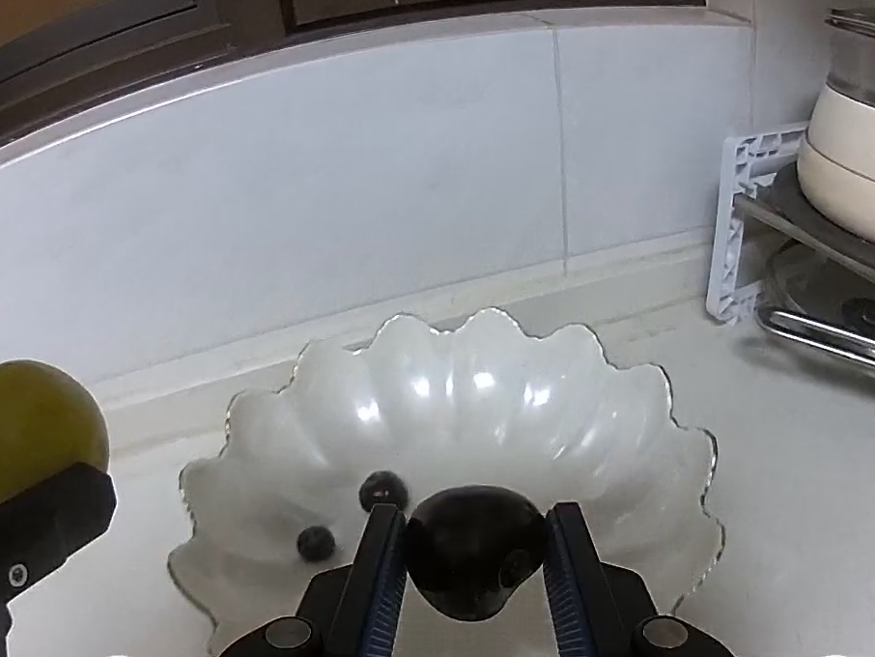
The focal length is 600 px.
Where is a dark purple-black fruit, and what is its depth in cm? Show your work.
Position in the image: (476, 552)
Endpoints: (421, 501), (518, 587)
Size in pixels = sqrt((518 - 421)^2 + (587 - 501)^2) = 130 px
Real size: about 2.6 cm
Depth = focal length * real size / size in pixels = 600 * 2.6 / 130 = 12.0 cm
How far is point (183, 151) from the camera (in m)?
0.335
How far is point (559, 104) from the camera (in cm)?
39.7
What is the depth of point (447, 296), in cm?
45.7
